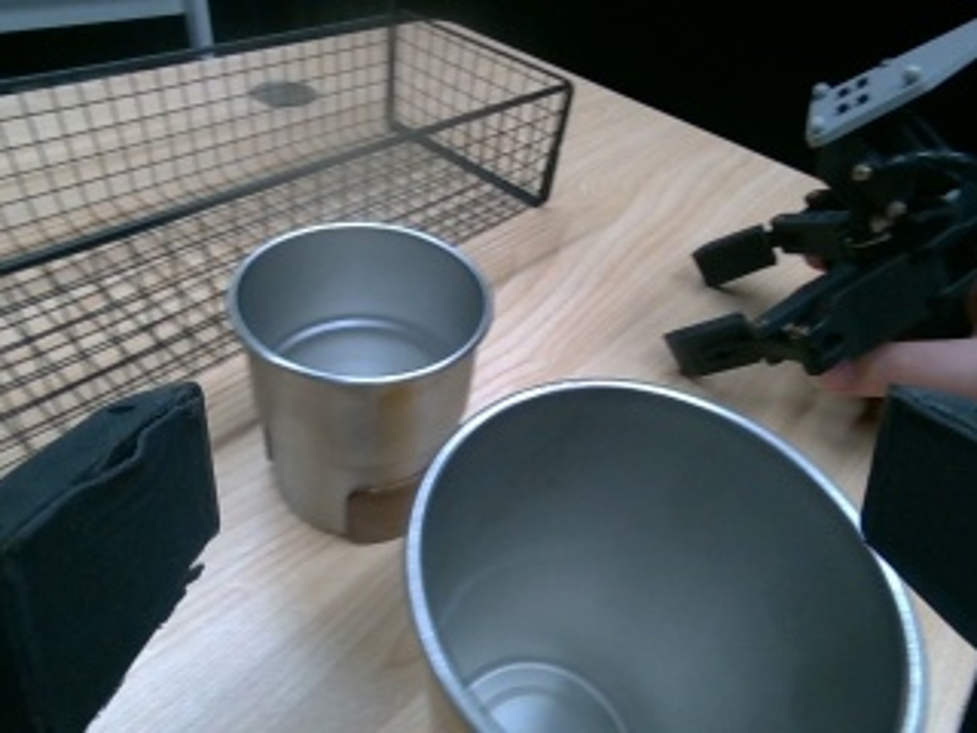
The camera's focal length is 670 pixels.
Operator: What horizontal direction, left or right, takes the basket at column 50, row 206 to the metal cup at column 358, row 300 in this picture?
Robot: Right
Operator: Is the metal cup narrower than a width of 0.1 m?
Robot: Yes
